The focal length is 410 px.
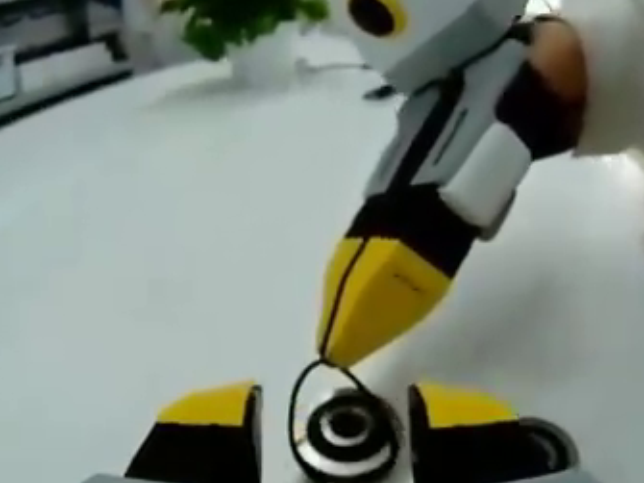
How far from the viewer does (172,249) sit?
28.6cm

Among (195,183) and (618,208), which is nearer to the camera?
(618,208)

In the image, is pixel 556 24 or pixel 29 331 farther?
pixel 29 331

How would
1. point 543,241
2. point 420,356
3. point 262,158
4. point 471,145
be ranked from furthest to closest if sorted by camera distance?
point 262,158 > point 543,241 > point 420,356 > point 471,145

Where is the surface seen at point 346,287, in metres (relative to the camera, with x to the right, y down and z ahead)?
(0.009, 0.016, 0.140)

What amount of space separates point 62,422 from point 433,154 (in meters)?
0.21

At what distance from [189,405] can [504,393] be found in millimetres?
141

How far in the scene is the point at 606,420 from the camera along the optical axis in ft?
0.46

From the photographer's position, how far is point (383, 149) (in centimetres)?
43.3

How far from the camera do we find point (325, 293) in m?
0.16

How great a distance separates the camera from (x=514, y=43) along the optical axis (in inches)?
5.02

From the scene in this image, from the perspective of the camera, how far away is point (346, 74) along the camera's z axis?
2.708 feet

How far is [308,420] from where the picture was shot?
14.5 cm

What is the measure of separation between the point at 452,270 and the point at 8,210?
0.45 m

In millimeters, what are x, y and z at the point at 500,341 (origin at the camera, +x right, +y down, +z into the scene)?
(92, 54, 194)

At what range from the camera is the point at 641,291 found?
0.675 feet

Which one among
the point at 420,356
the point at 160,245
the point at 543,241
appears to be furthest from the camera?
the point at 160,245

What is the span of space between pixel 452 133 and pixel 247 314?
149mm

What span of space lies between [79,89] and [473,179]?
2.73 metres

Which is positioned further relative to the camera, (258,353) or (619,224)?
(619,224)

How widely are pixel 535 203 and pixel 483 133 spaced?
230mm

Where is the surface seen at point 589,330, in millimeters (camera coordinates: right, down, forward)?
(147, 53, 189)

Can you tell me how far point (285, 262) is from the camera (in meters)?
0.27
